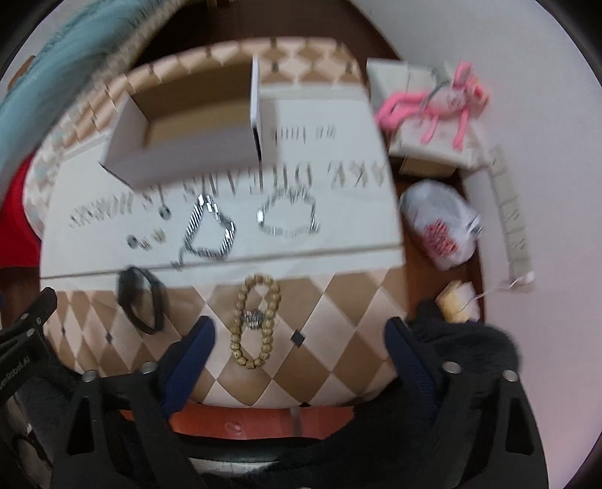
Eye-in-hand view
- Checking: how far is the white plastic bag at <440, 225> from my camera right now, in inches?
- Around 22.1 in.
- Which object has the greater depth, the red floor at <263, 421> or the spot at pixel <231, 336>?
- The red floor at <263, 421> is further away.
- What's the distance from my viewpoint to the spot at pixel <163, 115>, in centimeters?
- Looks like 24.8 cm.
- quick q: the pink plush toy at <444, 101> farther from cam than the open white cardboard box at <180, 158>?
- Yes.
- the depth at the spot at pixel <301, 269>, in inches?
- It's 9.3 in away.
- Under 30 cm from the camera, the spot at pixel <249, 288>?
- Yes.
